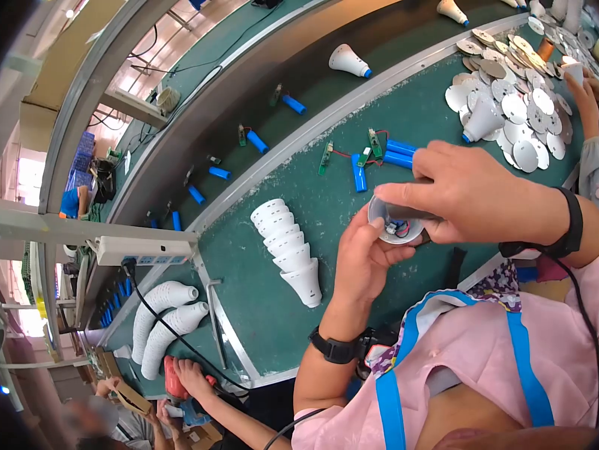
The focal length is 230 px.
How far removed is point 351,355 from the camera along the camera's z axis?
0.25 metres

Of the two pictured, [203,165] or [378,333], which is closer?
[378,333]

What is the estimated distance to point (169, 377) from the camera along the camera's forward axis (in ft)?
1.55

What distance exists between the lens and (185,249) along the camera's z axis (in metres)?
0.47

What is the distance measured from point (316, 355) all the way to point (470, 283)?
263 mm

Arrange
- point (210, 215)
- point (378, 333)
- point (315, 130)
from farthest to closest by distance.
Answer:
point (210, 215) → point (315, 130) → point (378, 333)

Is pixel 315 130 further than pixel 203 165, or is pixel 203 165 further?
pixel 203 165

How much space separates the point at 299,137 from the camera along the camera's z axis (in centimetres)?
43.9

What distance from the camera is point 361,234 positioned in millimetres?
220

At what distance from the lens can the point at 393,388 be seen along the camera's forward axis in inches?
6.07

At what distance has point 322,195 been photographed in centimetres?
40.7

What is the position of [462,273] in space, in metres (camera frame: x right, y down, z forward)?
(0.258, 0.078, 0.294)

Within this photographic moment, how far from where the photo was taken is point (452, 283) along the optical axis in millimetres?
297

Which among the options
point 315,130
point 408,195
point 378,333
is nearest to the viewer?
point 408,195

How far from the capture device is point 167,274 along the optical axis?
0.58m

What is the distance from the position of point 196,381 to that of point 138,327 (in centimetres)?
29.4

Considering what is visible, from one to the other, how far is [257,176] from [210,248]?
0.20m

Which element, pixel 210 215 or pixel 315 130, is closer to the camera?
pixel 315 130

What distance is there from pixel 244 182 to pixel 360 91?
0.31 metres

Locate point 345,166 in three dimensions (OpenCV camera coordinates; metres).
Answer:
(0.081, -0.105, 0.397)

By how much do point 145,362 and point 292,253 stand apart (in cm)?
68.3

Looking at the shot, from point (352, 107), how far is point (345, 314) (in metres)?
0.37

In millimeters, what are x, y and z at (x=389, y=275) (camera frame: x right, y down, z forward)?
(145, 83, 348)
